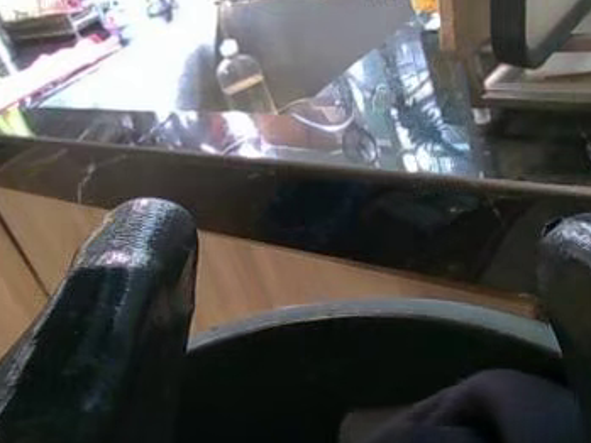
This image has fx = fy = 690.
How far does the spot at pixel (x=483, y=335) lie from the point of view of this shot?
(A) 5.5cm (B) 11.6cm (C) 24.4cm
(C) 24.4cm

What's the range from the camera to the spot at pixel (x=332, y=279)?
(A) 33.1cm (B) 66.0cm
(B) 66.0cm

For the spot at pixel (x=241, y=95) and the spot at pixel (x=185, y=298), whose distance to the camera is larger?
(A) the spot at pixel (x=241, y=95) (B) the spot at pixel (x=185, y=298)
(A) the spot at pixel (x=241, y=95)

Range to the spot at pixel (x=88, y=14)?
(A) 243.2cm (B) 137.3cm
(B) 137.3cm

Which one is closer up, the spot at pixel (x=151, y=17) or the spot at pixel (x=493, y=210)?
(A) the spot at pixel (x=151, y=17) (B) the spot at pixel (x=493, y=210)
(B) the spot at pixel (x=493, y=210)

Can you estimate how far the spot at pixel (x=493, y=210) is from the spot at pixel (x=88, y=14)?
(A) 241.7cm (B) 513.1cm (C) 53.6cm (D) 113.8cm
(D) 113.8cm

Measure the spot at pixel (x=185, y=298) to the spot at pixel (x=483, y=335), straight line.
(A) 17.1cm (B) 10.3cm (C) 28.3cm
(A) 17.1cm

